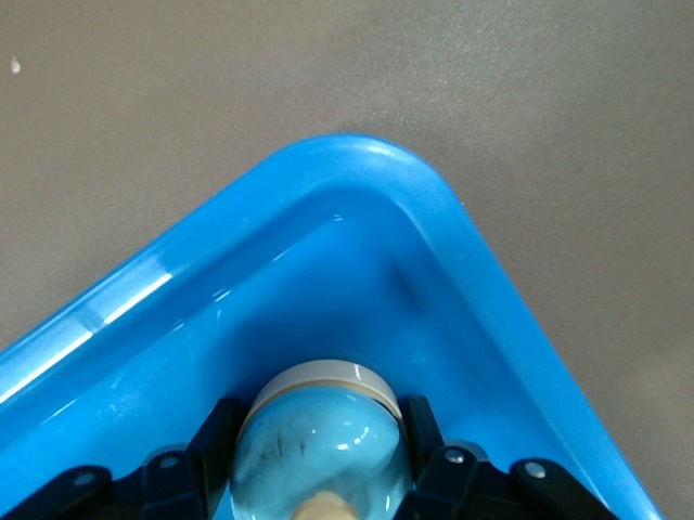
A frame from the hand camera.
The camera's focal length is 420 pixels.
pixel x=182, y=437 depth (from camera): 15 cm
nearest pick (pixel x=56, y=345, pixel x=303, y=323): pixel x=56, y=345
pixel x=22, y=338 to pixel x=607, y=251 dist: 18 cm
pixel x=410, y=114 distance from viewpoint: 14 cm
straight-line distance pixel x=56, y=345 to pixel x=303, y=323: 7 cm
